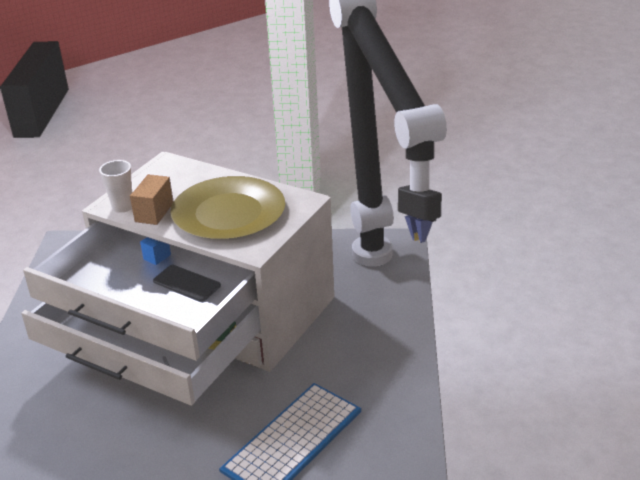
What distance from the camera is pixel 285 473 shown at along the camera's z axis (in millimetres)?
1802

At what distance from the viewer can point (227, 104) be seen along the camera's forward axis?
16.383 feet

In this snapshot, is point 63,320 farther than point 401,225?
No

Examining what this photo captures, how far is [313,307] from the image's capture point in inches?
85.79

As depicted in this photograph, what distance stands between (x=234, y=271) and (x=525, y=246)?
206.3 centimetres

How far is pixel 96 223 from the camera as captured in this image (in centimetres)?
210.9

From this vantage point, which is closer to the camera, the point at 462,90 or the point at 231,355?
the point at 231,355

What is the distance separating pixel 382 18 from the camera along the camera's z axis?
5906 millimetres

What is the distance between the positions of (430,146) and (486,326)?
5.212ft

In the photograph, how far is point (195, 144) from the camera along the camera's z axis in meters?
4.642

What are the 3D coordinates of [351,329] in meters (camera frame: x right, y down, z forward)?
(0.075, 0.212, 2.171)

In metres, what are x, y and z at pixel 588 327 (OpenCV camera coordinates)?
(0.991, 0.323, 3.388)

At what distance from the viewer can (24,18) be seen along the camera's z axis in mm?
5162

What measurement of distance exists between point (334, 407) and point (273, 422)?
133 millimetres

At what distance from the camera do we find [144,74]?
5352 mm

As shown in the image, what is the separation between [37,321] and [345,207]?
2288mm

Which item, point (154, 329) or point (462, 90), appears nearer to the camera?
point (154, 329)
